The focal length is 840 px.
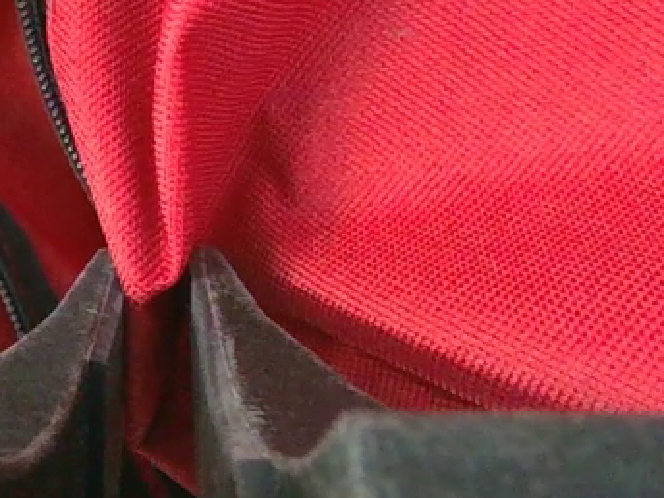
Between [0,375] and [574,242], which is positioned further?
[574,242]

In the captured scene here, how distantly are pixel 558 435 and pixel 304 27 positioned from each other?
0.328ft

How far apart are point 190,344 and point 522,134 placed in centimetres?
6.2

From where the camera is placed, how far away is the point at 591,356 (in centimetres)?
12.1

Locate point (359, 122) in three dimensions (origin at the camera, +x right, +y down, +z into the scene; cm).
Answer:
(0.4, -2.0, 13.1)

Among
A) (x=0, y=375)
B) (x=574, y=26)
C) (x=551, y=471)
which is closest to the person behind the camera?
(x=551, y=471)

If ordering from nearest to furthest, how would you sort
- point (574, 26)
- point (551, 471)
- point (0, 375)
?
point (551, 471)
point (0, 375)
point (574, 26)

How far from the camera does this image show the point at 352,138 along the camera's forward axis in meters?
0.132

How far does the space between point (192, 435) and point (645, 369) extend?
7.0 centimetres

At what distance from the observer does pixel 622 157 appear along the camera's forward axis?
122 mm

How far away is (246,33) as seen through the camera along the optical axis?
0.403 feet

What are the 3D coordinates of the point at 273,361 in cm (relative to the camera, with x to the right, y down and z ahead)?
(-0.7, 1.2, 9.5)

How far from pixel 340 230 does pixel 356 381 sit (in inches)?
0.93

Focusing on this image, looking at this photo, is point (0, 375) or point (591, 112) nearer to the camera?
point (0, 375)

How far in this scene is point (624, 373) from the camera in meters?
0.119

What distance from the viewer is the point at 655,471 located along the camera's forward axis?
37 millimetres

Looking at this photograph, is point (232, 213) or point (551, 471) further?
point (232, 213)

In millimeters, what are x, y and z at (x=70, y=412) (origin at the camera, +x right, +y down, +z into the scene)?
(-24, 15, 77)

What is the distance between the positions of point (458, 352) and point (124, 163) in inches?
2.23

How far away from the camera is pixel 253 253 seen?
13.8 centimetres

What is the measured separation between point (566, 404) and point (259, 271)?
0.049 m

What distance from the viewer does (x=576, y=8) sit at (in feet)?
0.392

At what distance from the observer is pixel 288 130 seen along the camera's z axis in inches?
5.30
